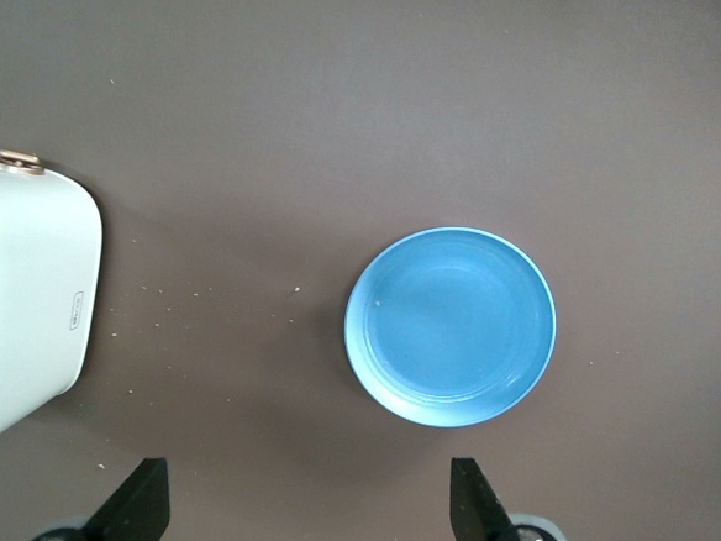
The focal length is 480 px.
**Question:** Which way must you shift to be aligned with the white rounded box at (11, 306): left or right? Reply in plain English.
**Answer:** Left, that's it.

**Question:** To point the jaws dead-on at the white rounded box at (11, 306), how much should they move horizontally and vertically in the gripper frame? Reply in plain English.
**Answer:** Aligning the claw with the white rounded box at (11, 306) in the gripper's own frame takes 237 mm left and 30 mm up.

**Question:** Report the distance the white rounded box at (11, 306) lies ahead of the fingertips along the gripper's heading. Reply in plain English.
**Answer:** Something like 194 mm.

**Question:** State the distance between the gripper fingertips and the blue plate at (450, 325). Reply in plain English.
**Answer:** The fingertips are 329 mm from the blue plate at (450, 325).

